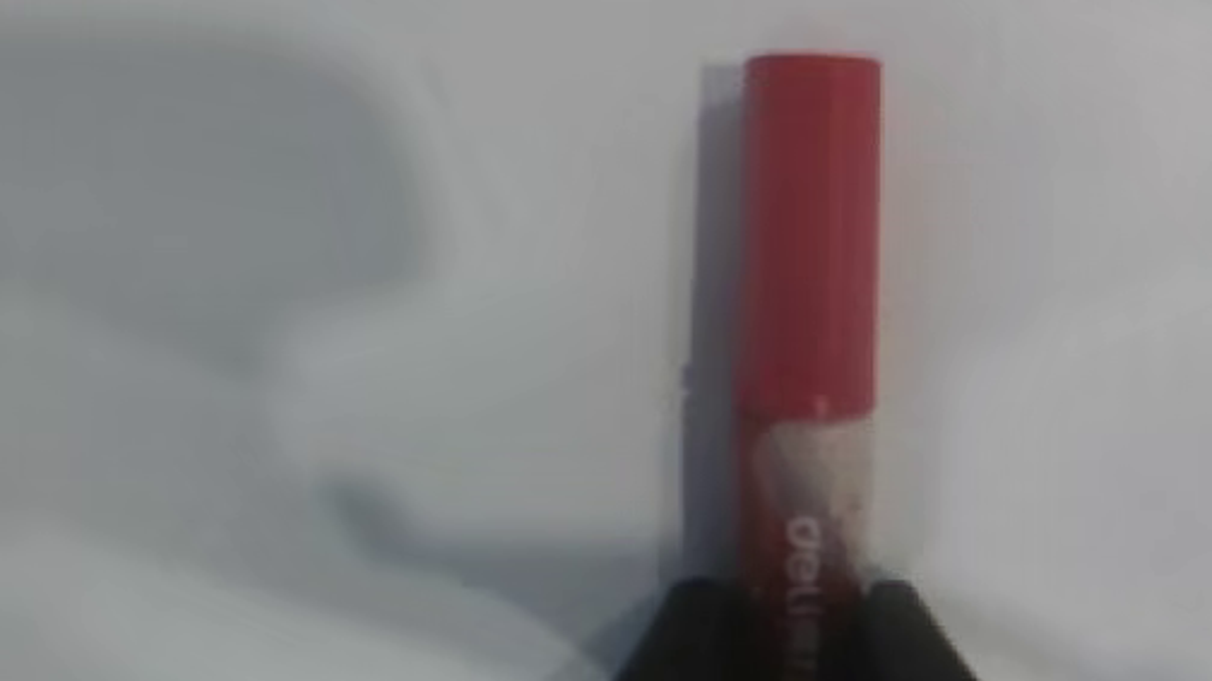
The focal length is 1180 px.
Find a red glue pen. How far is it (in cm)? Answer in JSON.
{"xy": [814, 104], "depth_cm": 10.5}
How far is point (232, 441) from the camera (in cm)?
12.0
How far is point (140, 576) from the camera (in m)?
0.12
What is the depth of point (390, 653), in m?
0.12
